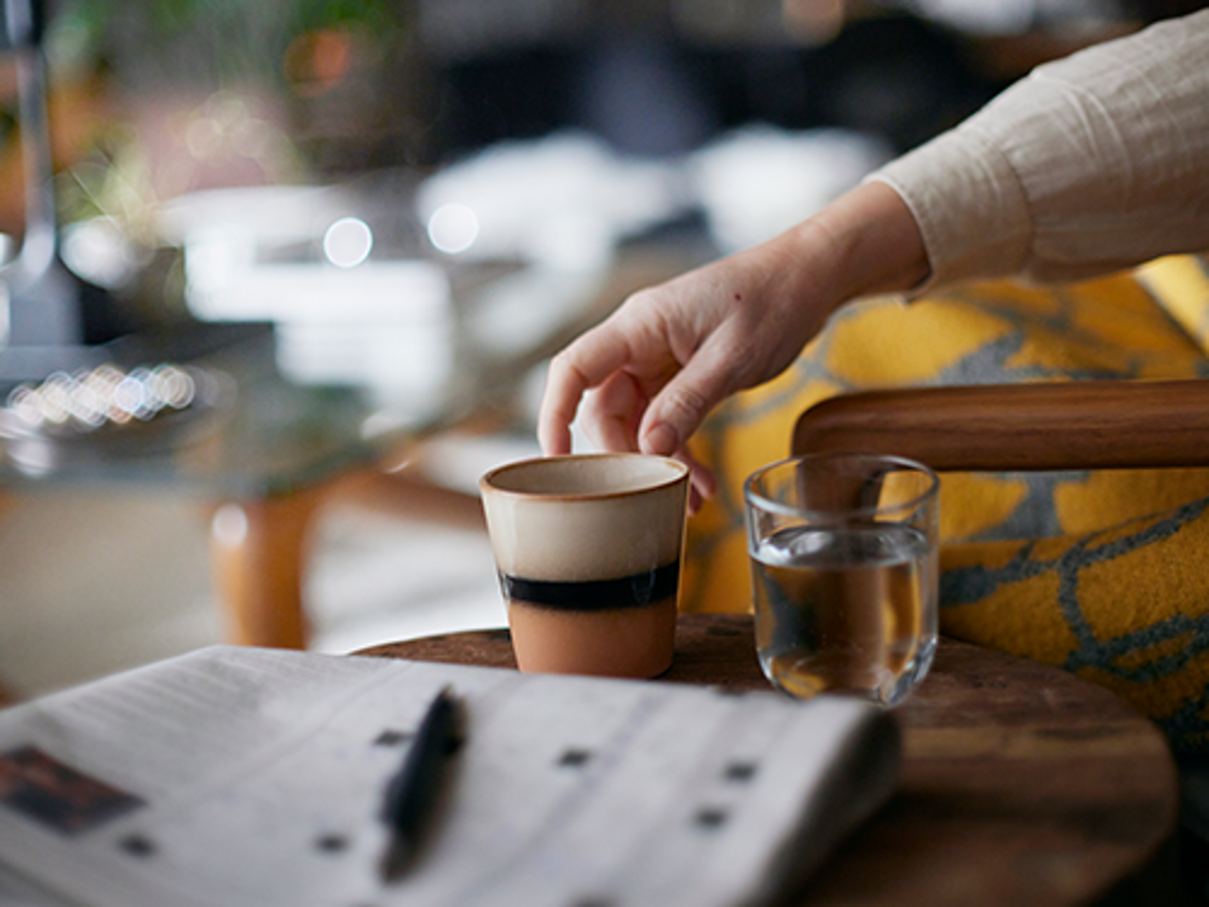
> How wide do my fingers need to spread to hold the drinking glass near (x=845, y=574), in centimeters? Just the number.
6.7
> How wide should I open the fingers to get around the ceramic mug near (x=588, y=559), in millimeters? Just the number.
85
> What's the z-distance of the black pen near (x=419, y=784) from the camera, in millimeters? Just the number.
533
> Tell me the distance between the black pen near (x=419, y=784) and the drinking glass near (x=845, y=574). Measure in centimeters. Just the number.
18.0
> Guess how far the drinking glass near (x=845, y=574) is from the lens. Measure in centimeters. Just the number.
62.6
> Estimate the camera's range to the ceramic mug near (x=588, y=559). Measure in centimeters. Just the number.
66.0
